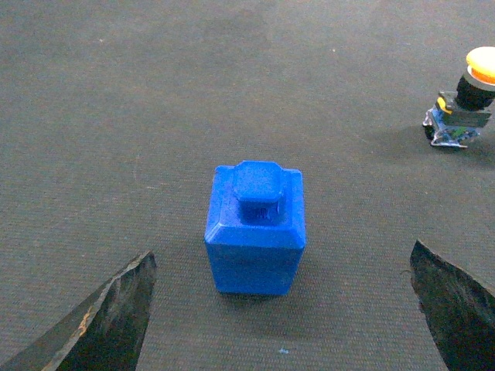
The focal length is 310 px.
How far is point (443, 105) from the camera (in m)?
0.26
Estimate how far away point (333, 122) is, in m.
0.30
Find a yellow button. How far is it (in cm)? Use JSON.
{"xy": [480, 58], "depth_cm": 23.5}
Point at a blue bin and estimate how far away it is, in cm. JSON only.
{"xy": [255, 235], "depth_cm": 13.6}
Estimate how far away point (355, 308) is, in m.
0.19
